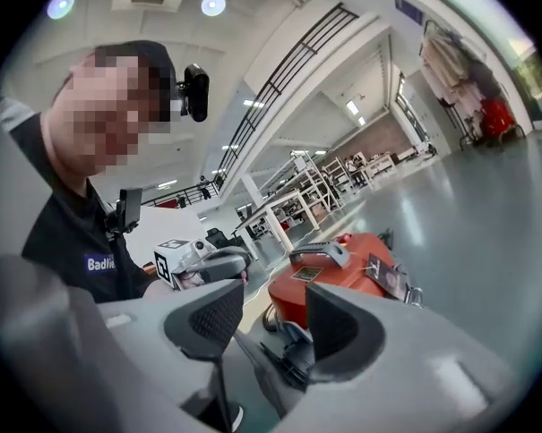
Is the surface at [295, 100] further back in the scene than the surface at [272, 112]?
No.
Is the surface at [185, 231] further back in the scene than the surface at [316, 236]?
Yes.
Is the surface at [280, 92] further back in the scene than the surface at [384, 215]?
Yes.
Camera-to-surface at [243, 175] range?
4.61 meters, roughly.
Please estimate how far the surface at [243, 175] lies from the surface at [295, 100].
roughly 2.88 meters
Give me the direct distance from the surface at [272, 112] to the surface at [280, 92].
They're about 0.60 meters apart.
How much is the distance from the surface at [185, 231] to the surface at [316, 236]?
Close to 3.75 meters.
